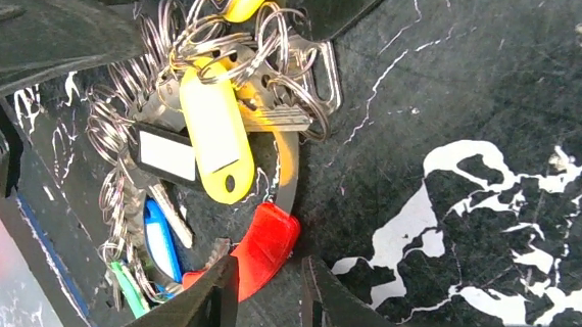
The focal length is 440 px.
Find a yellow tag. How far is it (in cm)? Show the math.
Location: (209, 109)
Edges: (196, 60), (236, 202)
Apparent span = √((236 − 196)² + (202 − 60)²) = 148 px
Physical span ≈ 4.8 cm
Depth = focal length × physical span ÷ apparent span = 440 × 4.8 ÷ 148 = 14.3 cm
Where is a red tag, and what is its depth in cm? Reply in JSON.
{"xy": [263, 248], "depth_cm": 15.6}
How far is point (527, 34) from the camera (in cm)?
9.2
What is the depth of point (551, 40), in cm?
9.0
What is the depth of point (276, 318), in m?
0.175
